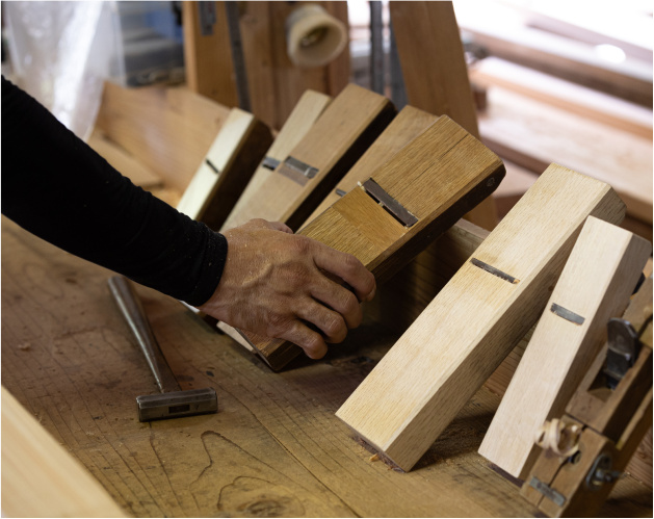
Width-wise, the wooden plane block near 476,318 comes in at 6.8 centimetres.
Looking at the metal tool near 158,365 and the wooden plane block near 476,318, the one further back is the metal tool.
